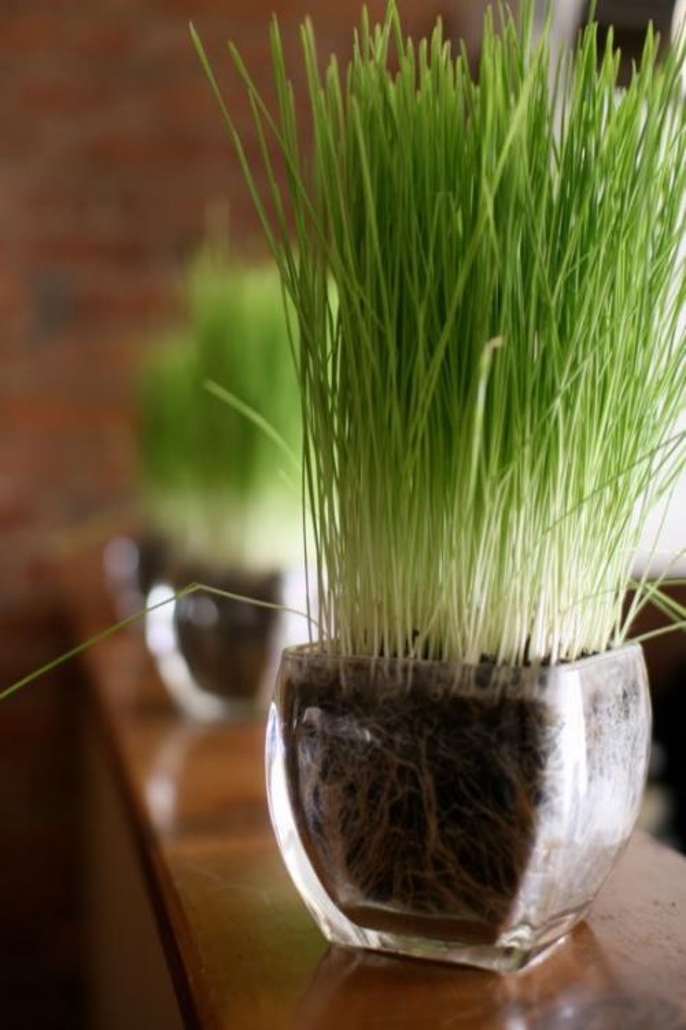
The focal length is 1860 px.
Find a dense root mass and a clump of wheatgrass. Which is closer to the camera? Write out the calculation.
Dense root mass: pixel (417, 798), depth ≈ 51.2 cm
Clump of wheatgrass: pixel (224, 422), depth ≈ 91.1 cm
Compare the depths: 51.2 < 91.1
Closer to the camera: dense root mass
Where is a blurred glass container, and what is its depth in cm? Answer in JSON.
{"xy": [222, 637], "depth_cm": 87.7}
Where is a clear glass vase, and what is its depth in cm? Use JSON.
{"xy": [456, 797], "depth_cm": 50.9}
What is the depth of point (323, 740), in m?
0.526
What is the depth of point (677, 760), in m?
1.238
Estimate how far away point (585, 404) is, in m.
0.530
